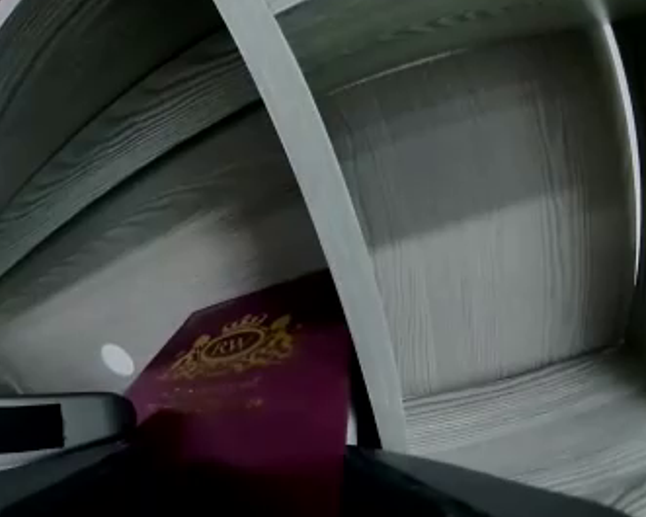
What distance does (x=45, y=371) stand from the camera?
29.4 cm

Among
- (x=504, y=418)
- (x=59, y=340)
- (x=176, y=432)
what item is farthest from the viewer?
(x=59, y=340)

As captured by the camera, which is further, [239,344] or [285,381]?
[239,344]

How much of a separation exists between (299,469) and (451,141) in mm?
212

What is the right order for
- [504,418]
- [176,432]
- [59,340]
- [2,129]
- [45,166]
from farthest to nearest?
[59,340] > [504,418] > [45,166] > [2,129] > [176,432]

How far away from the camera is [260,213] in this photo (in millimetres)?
215

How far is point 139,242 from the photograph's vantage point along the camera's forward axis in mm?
226

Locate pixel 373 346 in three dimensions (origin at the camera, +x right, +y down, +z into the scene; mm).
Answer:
(17, 27, 93)

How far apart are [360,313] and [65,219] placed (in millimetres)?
265

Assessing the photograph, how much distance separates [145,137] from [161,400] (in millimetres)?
175

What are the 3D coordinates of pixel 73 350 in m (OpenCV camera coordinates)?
(-0.316, 0.112, 0.278)

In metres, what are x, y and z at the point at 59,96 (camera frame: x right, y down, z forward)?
(-0.149, -0.107, 0.125)

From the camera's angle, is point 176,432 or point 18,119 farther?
point 18,119

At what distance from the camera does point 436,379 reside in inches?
10.16

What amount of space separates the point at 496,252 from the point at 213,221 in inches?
8.59

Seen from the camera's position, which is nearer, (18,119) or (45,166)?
(18,119)

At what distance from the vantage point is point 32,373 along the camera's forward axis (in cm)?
29.8

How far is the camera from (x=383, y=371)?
0.097m

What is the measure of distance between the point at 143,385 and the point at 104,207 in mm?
178

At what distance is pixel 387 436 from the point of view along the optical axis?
10.5 centimetres

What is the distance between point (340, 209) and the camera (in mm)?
78

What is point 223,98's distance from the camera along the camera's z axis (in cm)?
17.2

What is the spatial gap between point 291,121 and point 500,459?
0.845ft
